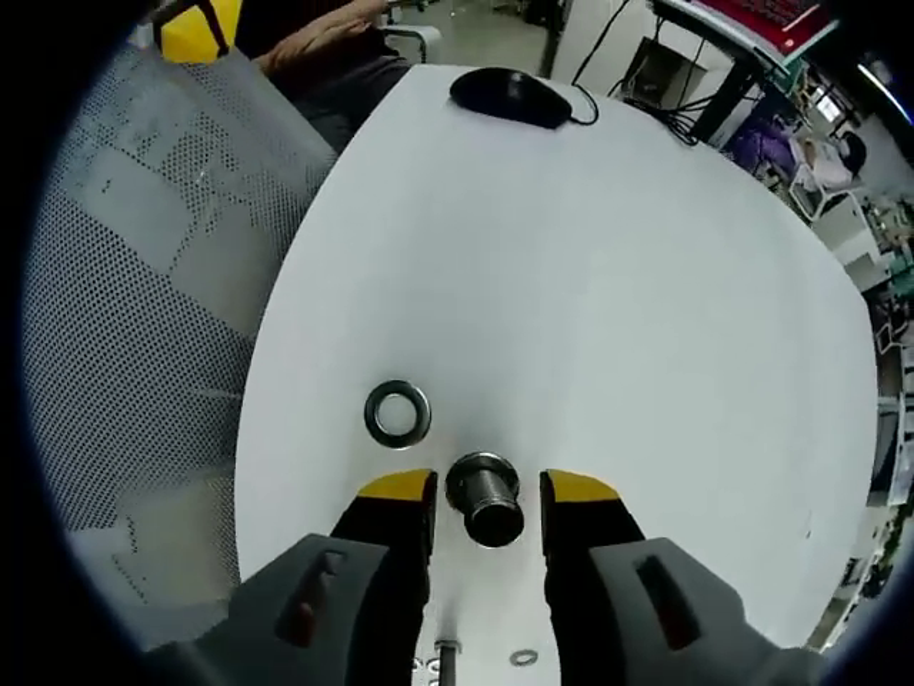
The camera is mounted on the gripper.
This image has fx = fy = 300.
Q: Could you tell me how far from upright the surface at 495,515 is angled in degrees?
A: 85
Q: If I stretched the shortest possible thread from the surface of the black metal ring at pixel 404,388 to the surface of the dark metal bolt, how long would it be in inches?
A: 0.9
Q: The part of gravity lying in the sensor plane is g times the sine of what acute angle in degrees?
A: 13
